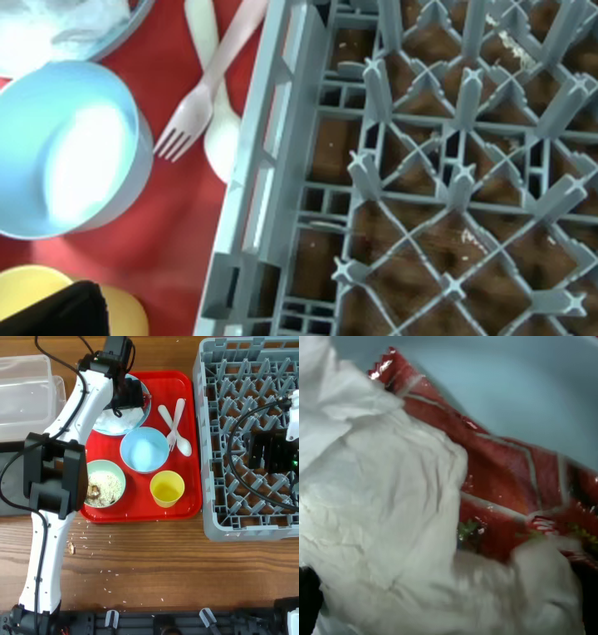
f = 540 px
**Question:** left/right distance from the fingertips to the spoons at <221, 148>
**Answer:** 0.096 metres to the left

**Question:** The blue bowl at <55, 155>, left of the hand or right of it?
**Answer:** Left

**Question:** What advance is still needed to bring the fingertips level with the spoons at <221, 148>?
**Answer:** 0.248 metres

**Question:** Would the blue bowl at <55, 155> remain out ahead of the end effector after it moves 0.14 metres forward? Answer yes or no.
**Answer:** Yes

